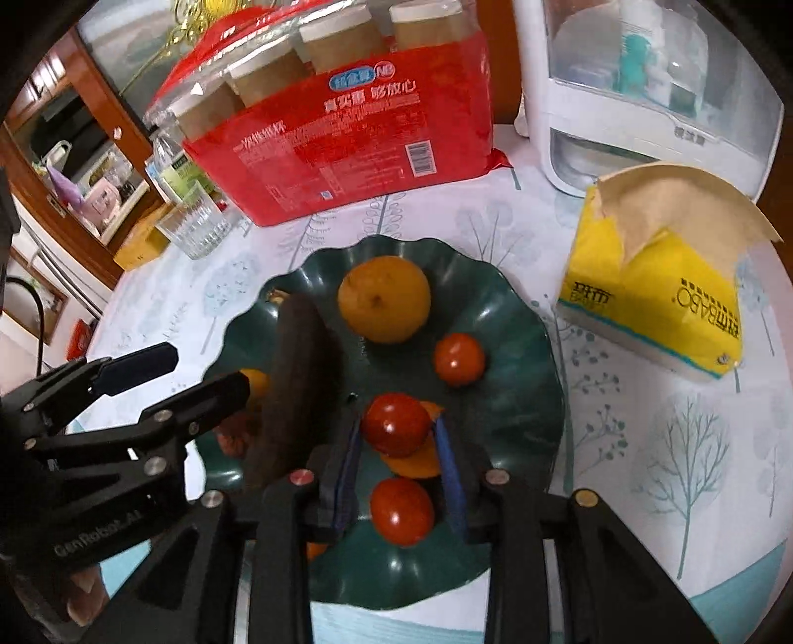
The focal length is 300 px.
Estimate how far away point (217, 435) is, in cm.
17.0
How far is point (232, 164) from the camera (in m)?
0.215
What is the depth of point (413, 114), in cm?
19.4
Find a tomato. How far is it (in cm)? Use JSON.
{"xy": [403, 512], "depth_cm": 12.5}
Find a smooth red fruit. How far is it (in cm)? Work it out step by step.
Pixel: (458, 358)
Opposite edges: (446, 335), (470, 383)
Size in pixels = √((470 − 446)² + (383 − 335)²) = 54 px
Real size ≈ 2.9 cm
Depth = focal length × real size ÷ size in pixels = 300 × 2.9 ÷ 54 = 16.1 cm
